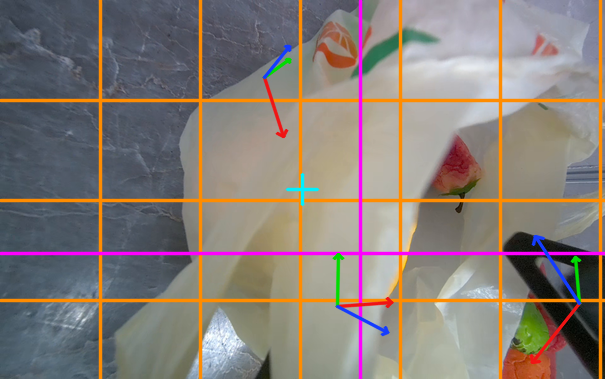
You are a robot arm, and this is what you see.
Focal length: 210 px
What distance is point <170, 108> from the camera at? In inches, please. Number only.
4.8
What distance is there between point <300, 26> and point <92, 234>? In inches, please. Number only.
7.2
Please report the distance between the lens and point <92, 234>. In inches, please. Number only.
4.1
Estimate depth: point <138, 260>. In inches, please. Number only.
4.4
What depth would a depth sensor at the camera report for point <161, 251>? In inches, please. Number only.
4.6
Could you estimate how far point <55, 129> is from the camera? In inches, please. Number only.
3.9
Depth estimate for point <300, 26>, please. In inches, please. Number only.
6.7
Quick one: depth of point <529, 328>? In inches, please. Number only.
9.4
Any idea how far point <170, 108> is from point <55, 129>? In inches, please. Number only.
1.9
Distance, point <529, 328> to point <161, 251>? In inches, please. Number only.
14.8
